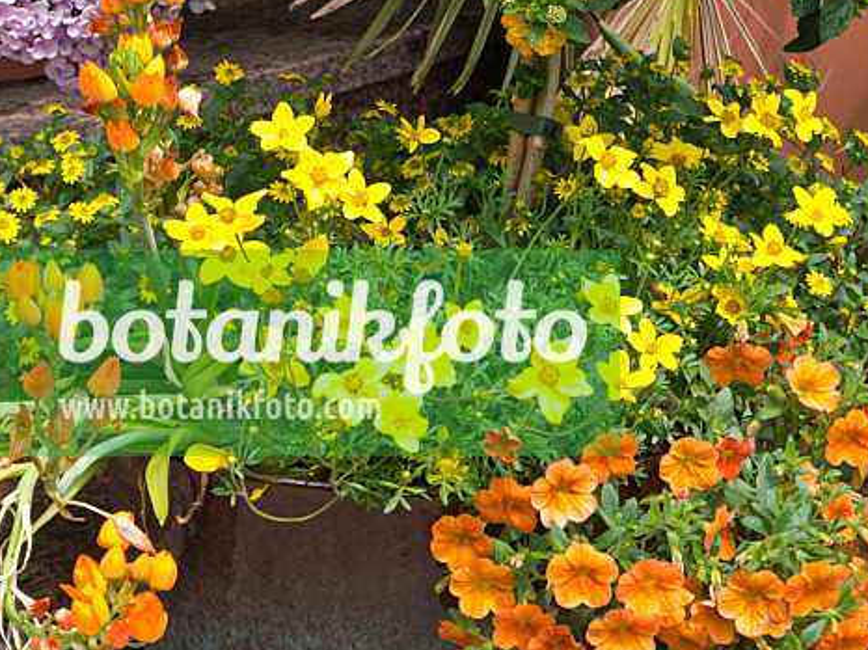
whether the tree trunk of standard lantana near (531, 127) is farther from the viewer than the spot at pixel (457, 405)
Yes.
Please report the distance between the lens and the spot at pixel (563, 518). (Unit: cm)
Approx. 131.0 cm.
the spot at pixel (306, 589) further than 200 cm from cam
No.
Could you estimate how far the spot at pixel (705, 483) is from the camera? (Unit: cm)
Approx. 133.8 cm.
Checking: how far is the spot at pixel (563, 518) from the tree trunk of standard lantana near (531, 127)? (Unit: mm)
Approx. 304 mm.
